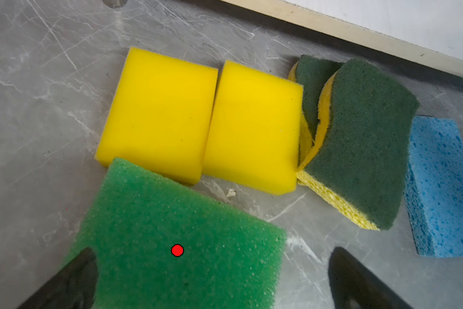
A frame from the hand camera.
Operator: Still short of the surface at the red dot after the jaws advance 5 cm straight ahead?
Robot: no
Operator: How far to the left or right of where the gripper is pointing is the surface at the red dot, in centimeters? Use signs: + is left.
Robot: +2.0
